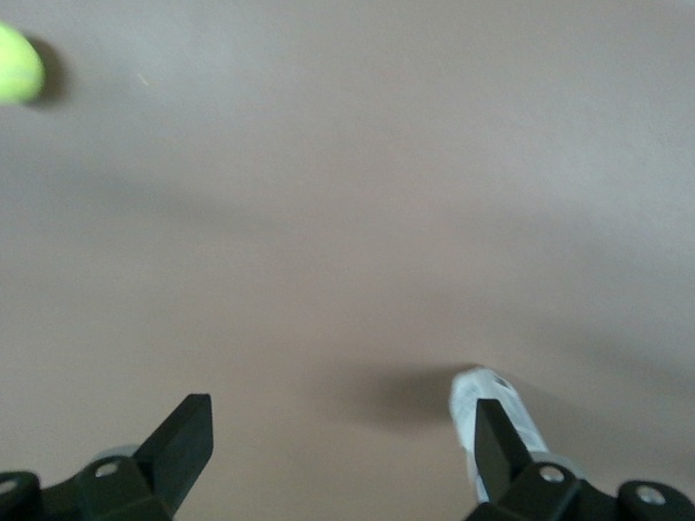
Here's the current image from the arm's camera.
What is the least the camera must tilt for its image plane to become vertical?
74 degrees

